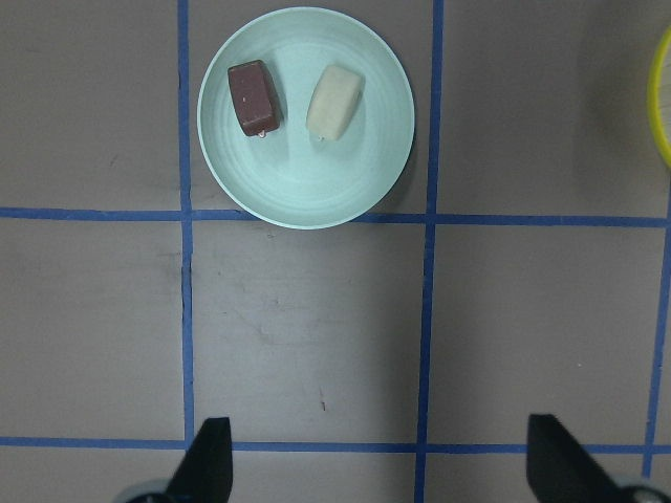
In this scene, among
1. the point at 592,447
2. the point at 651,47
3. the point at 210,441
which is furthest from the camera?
the point at 592,447

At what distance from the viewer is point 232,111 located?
464mm

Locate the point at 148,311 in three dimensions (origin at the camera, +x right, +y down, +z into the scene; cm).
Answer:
(-19.3, 6.2, 48.9)

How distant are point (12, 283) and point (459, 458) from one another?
0.491 m

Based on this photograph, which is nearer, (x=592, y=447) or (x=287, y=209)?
(x=287, y=209)

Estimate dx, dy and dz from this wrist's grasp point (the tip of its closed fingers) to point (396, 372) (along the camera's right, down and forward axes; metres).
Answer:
(0.046, 0.067, 0.338)

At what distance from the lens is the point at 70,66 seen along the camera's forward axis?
0.461m

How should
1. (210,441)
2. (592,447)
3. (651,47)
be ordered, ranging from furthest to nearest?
(592,447), (651,47), (210,441)

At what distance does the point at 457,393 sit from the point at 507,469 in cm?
10.1

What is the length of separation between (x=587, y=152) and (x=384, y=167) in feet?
0.662

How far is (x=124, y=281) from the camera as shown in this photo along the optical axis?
1.592 ft

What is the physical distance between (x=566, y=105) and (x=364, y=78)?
0.651 ft

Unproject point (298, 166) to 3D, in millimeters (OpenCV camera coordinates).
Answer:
(-41, -82, 471)

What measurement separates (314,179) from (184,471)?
377 millimetres

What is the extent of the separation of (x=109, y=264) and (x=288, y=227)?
183 mm

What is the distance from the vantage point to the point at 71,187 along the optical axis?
474 mm

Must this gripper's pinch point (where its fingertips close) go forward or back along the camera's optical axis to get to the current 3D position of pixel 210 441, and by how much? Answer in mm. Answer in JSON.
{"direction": "back", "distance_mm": 32}

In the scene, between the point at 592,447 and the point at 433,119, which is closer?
the point at 433,119

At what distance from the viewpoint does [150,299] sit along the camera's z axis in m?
0.487

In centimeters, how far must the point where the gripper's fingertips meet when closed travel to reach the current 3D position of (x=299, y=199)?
33.4

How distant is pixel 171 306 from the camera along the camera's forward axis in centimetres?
48.8

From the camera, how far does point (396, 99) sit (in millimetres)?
452

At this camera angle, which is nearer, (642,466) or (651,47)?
(651,47)

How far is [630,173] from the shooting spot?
47.8 cm

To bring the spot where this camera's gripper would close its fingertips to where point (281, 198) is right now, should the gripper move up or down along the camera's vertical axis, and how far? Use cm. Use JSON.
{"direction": "up", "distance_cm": 10.9}

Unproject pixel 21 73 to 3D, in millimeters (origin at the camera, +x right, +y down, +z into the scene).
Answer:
(-305, -170, 462)

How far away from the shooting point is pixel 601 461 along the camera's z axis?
0.510 meters
